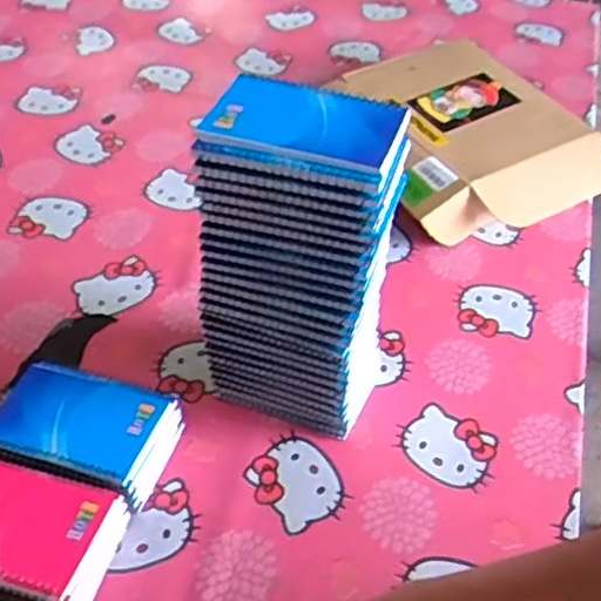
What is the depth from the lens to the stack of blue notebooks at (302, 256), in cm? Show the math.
Opposite edges: (313, 86), (262, 411)
Physical size across the view ~ 27.3 cm
Size in pixels = sqrt((313 - 262)**2 + (411 - 86)**2) = 329 px
Focal length ~ 760 px
Distance = focal length * physical size / size in pixels = 760 * 27.3 / 329 = 63.1 cm
